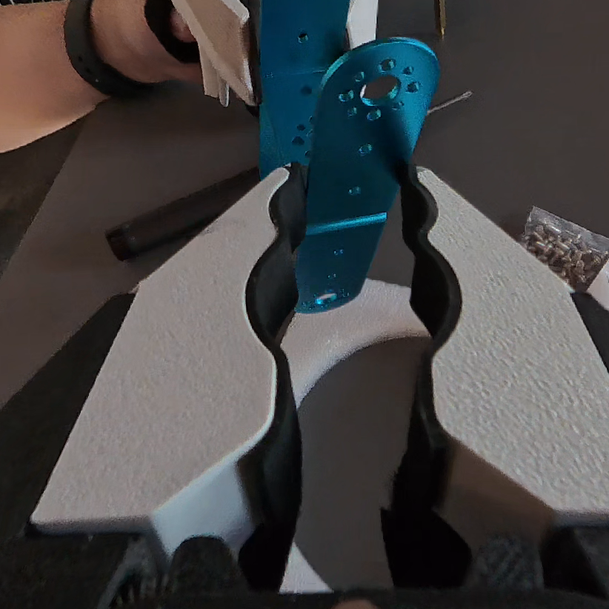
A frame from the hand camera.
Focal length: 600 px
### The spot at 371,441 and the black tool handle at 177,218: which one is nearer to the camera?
the spot at 371,441

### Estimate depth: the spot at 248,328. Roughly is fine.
9 centimeters

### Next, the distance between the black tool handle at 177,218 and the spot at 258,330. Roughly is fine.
20 centimeters

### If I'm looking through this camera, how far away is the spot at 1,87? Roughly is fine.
35 centimeters

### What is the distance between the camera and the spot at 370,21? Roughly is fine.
19 centimeters

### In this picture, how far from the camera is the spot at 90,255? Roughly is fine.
30 centimeters

